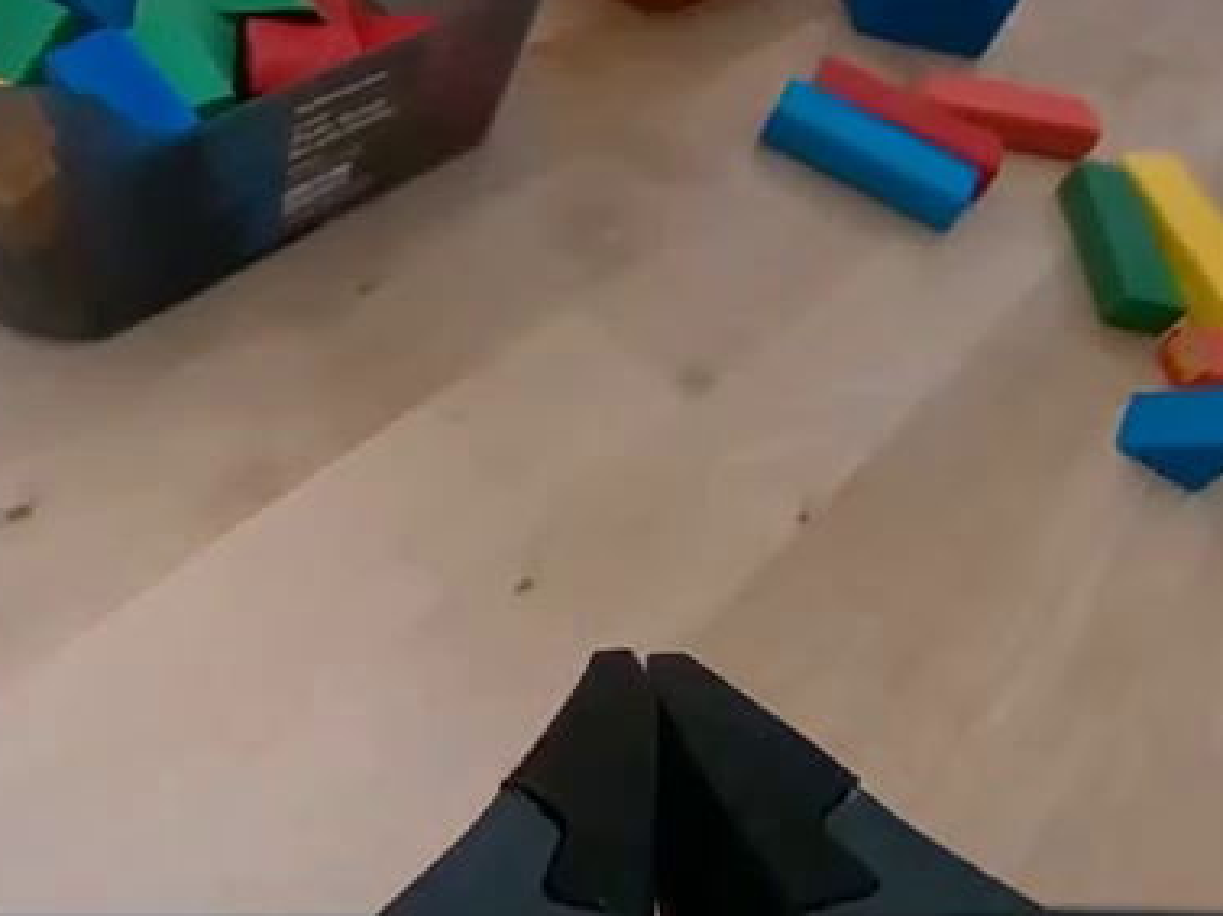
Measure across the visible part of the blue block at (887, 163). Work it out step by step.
Actual size ≈ 7.5 cm
Endpoints: (773, 107), (964, 202)
Size in pixels = sqrt((964 - 773)^2 + (202 - 107)^2) = 213 px
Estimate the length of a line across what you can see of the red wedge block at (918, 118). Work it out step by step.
Actual size ≈ 7.8 cm
Endpoints: (825, 55), (994, 169)
Size in pixels = sqrt((994 - 825)^2 + (169 - 55)^2) = 204 px
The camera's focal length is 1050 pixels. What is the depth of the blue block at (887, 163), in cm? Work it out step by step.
Depth = focal length * actual size / size in pixels = 1050 * 7.5 / 213 = 37.0 cm
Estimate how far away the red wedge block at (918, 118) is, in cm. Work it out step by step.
Depth = focal length * actual size / size in pixels = 1050 * 7.8 / 204 = 40.1 cm
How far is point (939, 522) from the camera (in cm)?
30.3
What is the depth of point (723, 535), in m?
0.283
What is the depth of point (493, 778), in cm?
23.3
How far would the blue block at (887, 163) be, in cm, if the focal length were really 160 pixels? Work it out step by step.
Depth = focal length * actual size / size in pixels = 160 * 7.5 / 213 = 5.6 cm
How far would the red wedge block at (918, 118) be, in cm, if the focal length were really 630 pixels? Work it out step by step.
Depth = focal length * actual size / size in pixels = 630 * 7.8 / 204 = 24.1 cm
